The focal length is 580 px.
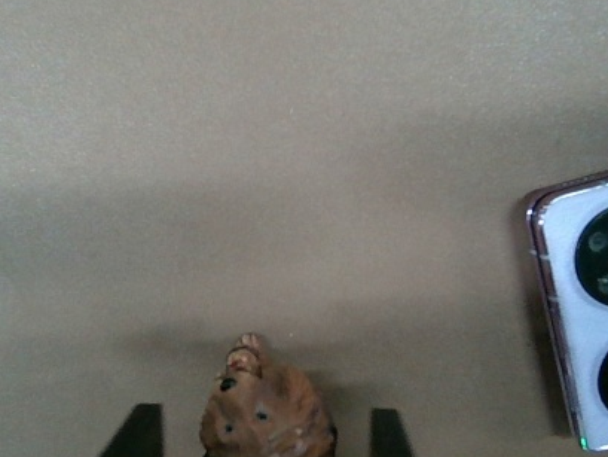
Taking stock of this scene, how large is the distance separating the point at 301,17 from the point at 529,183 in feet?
0.289

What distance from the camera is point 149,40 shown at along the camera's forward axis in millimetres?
178

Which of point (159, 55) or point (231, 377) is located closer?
point (231, 377)

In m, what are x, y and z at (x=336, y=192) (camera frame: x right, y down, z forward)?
(0.010, -0.011, 0.184)

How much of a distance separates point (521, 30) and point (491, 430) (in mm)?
131

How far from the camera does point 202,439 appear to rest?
5.13 inches

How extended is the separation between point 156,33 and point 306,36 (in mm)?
46

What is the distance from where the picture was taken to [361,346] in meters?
0.191

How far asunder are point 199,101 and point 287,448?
0.107 metres

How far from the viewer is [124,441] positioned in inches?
5.32

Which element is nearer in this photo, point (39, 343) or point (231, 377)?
point (231, 377)

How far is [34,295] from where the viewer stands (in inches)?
7.54

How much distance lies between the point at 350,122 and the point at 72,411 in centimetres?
13.6

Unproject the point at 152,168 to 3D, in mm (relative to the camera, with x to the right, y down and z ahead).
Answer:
(-48, -19, 184)

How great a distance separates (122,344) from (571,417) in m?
0.148

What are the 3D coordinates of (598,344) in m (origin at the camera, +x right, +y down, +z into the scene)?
(0.088, 0.035, 0.171)

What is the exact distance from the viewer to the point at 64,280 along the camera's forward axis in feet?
0.624

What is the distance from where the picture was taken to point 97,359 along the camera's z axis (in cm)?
19.4

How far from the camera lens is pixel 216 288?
189mm

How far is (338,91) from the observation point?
7.03 inches

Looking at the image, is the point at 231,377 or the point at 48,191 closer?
the point at 231,377
